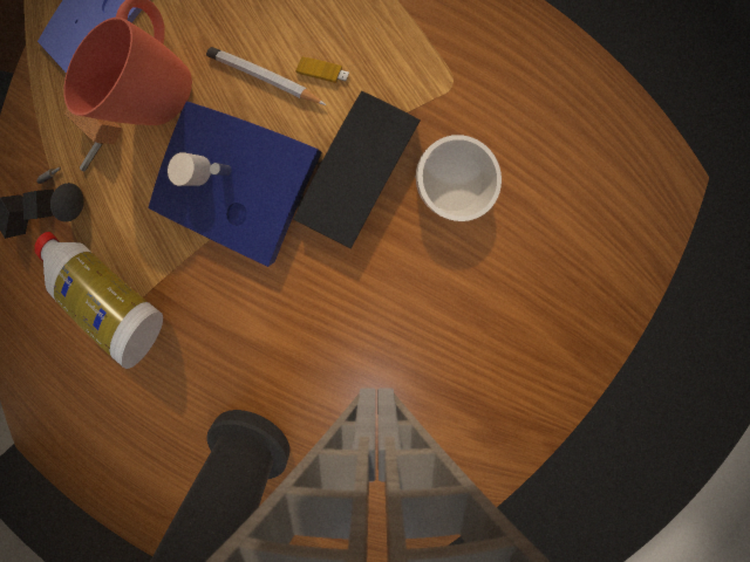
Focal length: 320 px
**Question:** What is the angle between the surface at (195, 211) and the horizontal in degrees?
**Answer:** 0°

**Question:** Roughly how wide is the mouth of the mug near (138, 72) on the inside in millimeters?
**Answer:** 70 millimeters

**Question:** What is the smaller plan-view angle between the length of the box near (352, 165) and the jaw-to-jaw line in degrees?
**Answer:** 62°

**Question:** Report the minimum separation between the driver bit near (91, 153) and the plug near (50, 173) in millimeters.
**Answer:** 42 millimeters

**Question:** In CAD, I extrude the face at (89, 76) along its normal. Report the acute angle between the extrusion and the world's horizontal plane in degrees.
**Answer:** 1°

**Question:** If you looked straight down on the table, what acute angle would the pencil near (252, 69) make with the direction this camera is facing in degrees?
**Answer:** 57°

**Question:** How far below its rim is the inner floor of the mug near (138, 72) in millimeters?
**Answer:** 84 millimeters

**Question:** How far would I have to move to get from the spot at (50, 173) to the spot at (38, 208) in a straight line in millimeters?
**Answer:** 42 millimeters

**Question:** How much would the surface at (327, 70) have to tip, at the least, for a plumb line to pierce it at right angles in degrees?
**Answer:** 0°

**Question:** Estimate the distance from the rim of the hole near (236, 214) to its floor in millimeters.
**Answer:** 4 millimeters

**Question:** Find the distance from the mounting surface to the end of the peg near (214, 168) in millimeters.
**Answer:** 20 millimeters

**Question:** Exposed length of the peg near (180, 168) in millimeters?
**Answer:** 26 millimeters

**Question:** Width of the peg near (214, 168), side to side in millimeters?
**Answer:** 8 millimeters

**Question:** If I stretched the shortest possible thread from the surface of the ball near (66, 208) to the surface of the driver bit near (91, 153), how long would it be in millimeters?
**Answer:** 15 millimeters

